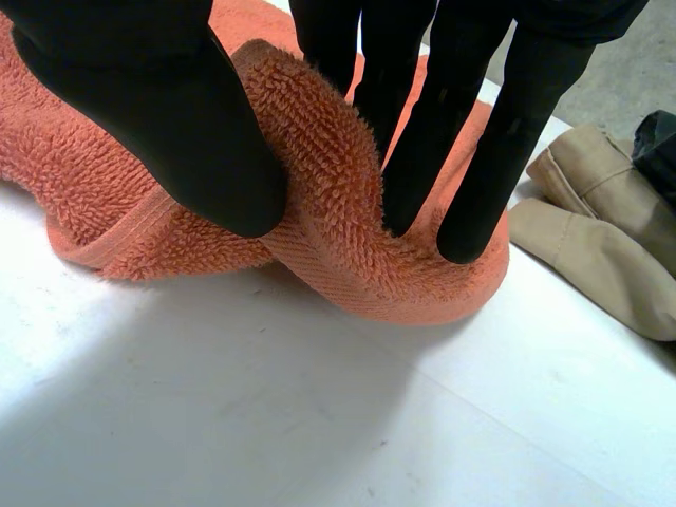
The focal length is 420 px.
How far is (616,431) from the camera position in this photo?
0.531 feet

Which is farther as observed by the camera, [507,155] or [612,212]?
[612,212]

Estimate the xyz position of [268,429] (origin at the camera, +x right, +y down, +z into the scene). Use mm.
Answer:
(-18, 49, 112)

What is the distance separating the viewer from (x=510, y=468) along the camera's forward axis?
132 millimetres

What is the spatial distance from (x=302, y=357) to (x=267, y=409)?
0.021 meters

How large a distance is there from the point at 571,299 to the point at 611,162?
88 millimetres

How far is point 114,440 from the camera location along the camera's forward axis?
97 mm

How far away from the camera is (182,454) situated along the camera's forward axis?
3.94 inches

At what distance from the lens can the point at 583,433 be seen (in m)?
0.154

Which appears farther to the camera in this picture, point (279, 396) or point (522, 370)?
point (522, 370)

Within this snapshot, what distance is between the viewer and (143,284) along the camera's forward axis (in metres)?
0.127

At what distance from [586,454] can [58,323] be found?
0.581 ft

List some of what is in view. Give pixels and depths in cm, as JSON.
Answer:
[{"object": "beige garment", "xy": [602, 255], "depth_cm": 22.1}]

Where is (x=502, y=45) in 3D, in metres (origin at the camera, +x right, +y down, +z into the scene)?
(0.224, -0.272, 0.550)

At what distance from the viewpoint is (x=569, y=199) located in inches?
9.76

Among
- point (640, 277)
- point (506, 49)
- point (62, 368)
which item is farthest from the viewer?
point (506, 49)

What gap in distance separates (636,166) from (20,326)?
29.5 centimetres

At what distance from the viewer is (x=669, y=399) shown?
0.620ft
